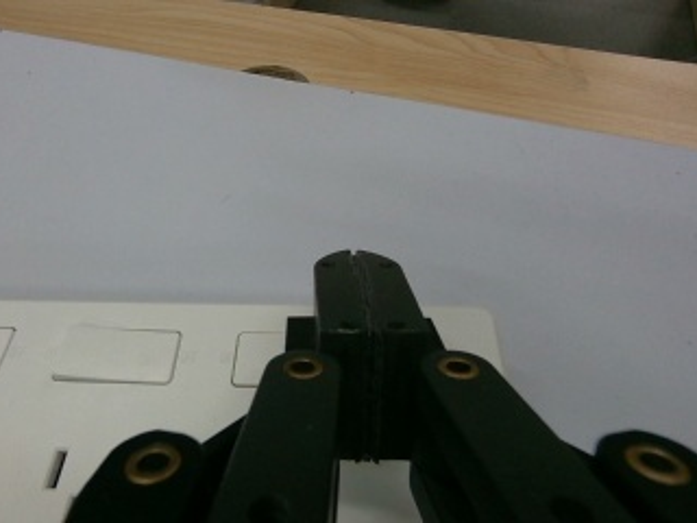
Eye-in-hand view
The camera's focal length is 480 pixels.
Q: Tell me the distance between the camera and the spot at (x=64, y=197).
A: 174 mm
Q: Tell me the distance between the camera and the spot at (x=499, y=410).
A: 62 mm
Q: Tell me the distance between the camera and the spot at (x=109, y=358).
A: 110 mm
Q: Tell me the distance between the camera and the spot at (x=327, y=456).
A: 53 mm
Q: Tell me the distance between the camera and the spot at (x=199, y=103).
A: 207 mm
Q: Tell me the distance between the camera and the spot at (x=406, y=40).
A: 273 mm
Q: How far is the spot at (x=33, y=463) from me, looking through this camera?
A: 96 mm
